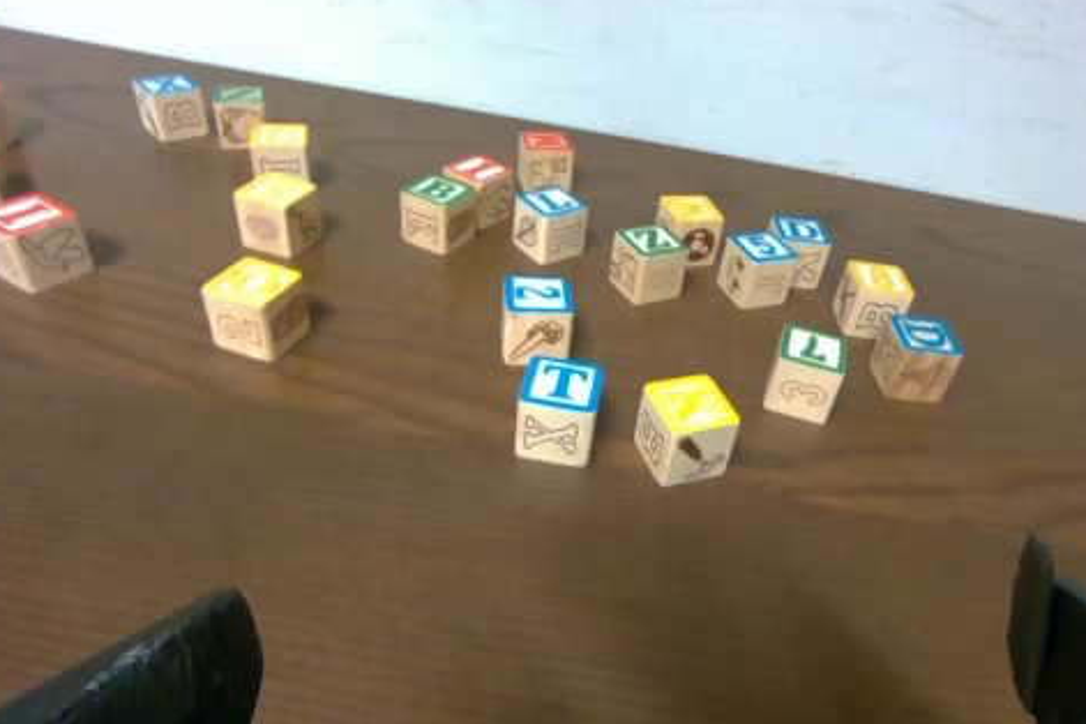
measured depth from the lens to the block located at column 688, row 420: 284 millimeters
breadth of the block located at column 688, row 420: 41 millimeters
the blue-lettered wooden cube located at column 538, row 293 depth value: 333 millimeters
